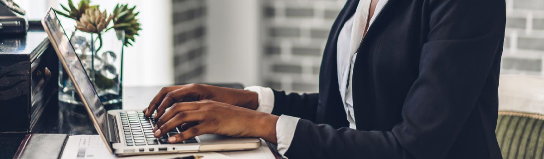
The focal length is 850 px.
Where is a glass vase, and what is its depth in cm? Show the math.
Position in the image: (97, 66)
Opposite edges: (80, 104), (109, 30)
Apparent size = sqrt((109 - 80)**2 + (104 - 30)**2) = 79 px
Physical size ~ 15.3 cm
Depth = focal length * physical size / apparent size = 850 * 15.3 / 79 = 164.6 cm
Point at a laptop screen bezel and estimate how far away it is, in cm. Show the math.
Position in the image: (70, 75)
Opposite edges: (46, 14), (111, 153)
Apparent size = sqrt((111 - 46)**2 + (153 - 14)**2) = 153 px
Physical size ~ 22.4 cm
Depth = focal length * physical size / apparent size = 850 * 22.4 / 153 = 124.4 cm
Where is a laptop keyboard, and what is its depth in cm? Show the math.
Position in the image: (145, 130)
Opposite edges: (121, 122), (196, 142)
Apparent size = sqrt((196 - 121)**2 + (142 - 122)**2) = 78 px
Physical size ~ 12.4 cm
Depth = focal length * physical size / apparent size = 850 * 12.4 / 78 = 135.1 cm
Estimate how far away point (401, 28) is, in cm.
136.6
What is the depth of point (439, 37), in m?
1.281
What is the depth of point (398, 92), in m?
1.380
